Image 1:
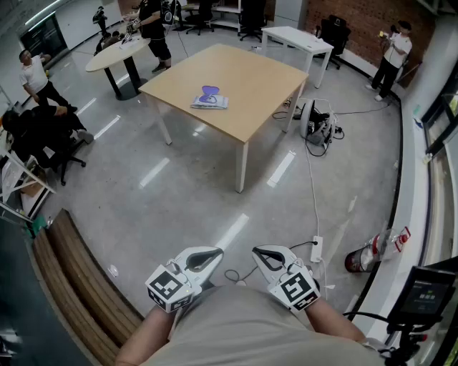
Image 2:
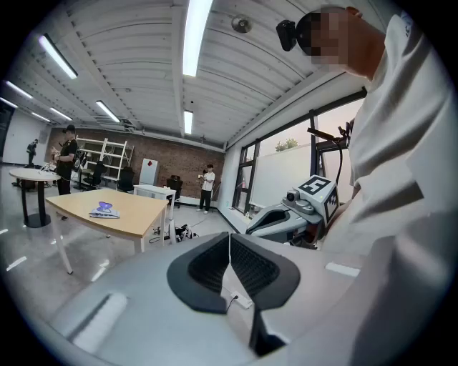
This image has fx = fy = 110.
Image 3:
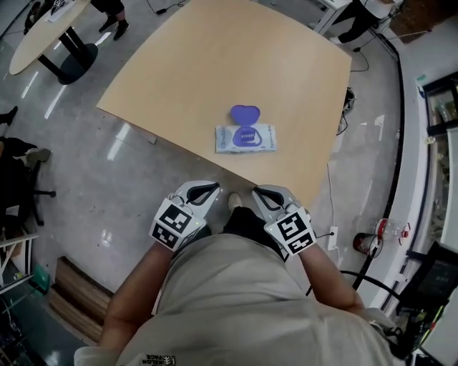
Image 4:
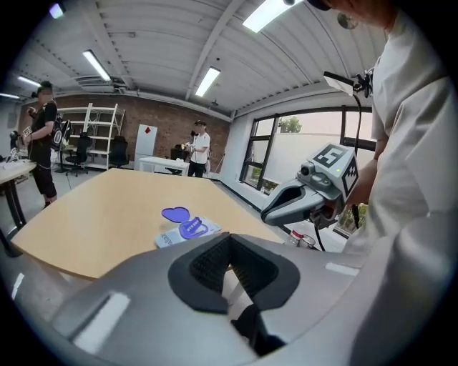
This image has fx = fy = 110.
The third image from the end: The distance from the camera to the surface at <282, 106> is 171 cm.
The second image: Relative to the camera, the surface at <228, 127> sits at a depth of 333 cm.
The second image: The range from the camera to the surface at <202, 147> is 471 cm.
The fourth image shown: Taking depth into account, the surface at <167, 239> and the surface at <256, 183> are 328 cm apart.
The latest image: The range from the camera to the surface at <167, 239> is 27 cm.
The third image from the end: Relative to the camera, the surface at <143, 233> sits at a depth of 53 cm.
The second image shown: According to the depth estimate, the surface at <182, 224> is 261 cm from the camera.
